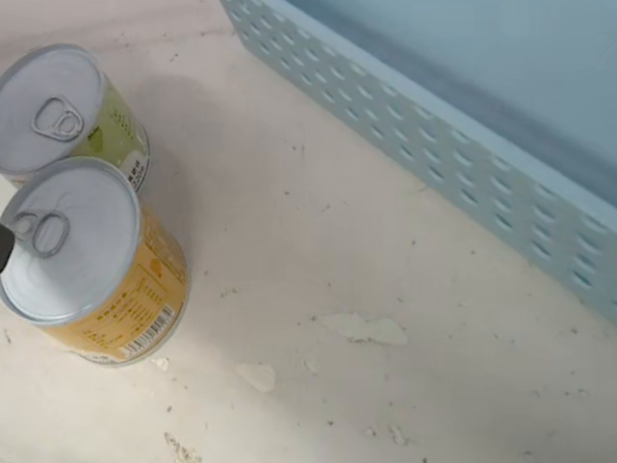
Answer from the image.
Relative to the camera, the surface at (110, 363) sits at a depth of 29.4cm.
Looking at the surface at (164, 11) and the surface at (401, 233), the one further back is the surface at (164, 11).
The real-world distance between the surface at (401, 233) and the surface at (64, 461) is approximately 18.1cm.
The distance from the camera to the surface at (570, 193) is 21.1cm.
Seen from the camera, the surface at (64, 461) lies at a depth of 29.1cm.
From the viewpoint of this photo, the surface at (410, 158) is 29.5cm away.
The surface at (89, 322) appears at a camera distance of 25.8cm.
